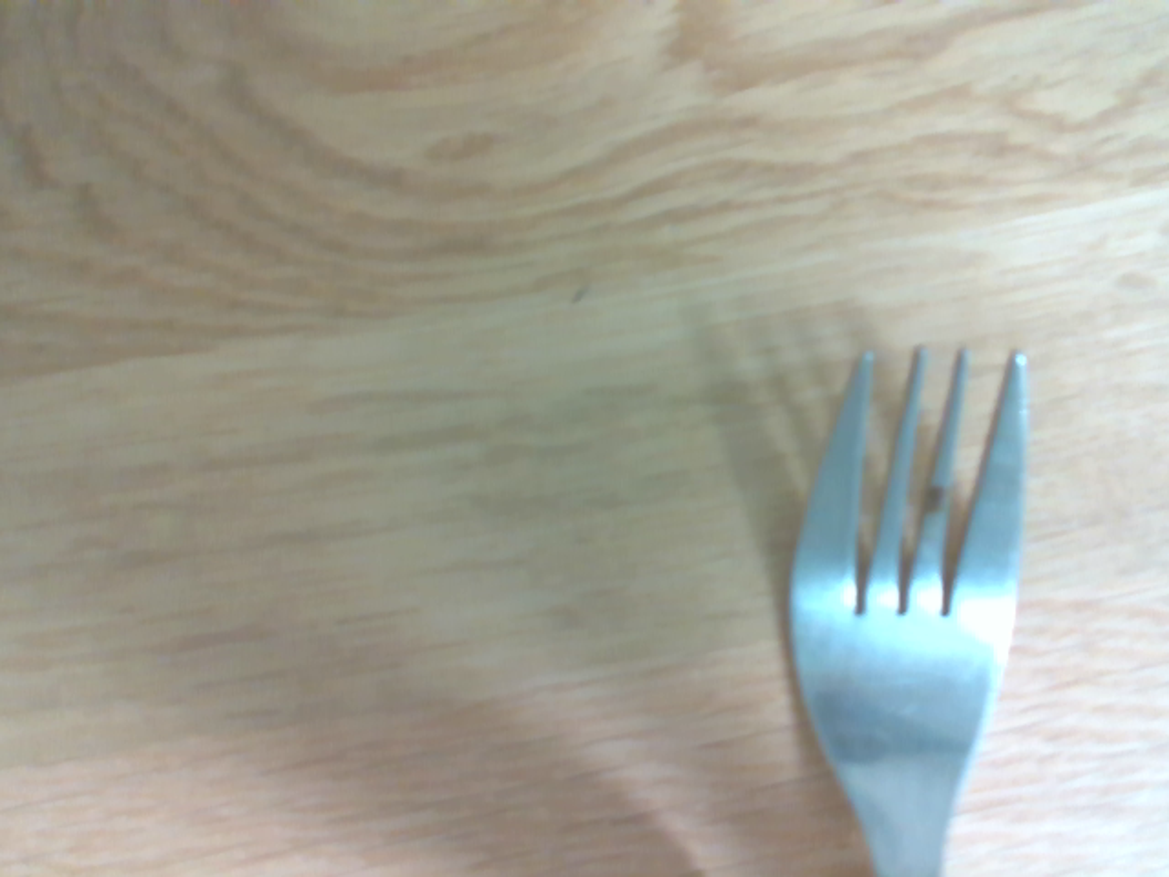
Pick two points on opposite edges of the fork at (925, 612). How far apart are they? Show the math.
True size ≈ 2.8 cm
Endpoints: (791, 600), (1013, 620)
Apparent size = √((1013 - 791)² + (620 - 600)²) = 223 px
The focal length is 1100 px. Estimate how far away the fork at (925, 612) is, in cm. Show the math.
Distance from the camera = focal length × true size / apparent size = 1100 × 2.8 / 223 = 13.8 cm
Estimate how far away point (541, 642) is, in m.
0.146
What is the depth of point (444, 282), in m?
0.146
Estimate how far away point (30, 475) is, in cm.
14.6
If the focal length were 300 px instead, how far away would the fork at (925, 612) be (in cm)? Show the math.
Distance from the camera = focal length × true size / apparent size = 300 × 2.8 / 223 = 3.8 cm
